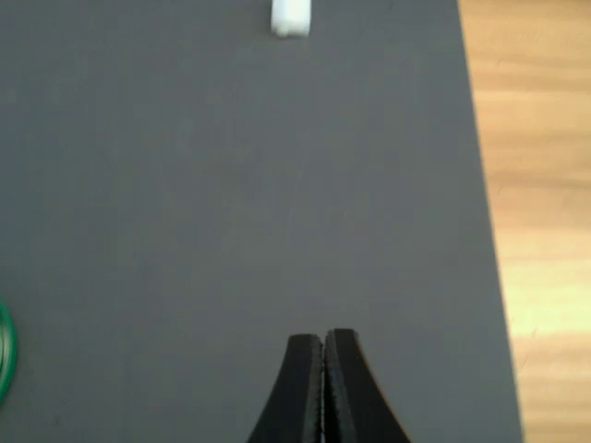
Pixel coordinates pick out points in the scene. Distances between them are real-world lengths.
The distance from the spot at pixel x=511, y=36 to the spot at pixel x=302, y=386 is 30.7 centimetres.
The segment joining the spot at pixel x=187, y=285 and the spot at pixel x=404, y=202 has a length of 12.7 centimetres.
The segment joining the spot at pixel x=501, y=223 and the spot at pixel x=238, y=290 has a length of 15.1 centimetres.
